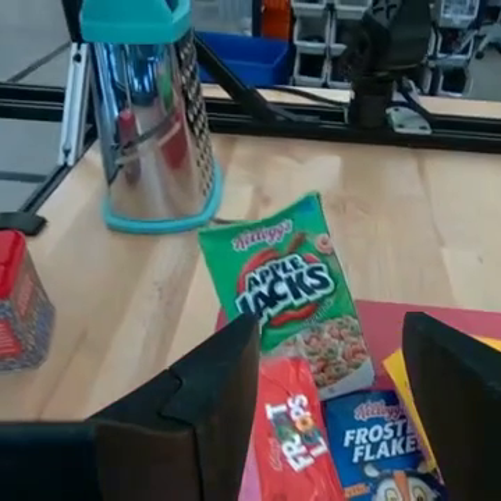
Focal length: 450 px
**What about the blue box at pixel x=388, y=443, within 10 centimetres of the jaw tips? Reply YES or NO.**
NO

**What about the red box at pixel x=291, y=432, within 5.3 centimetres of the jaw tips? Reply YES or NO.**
NO

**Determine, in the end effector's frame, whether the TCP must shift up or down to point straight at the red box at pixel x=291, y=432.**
down

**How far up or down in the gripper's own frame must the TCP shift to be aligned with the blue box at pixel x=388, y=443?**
13.5 centimetres down

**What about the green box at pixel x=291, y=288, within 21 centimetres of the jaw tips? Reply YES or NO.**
YES

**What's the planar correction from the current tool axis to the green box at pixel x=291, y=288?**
0.8 centimetres to the left, then 5.4 centimetres down

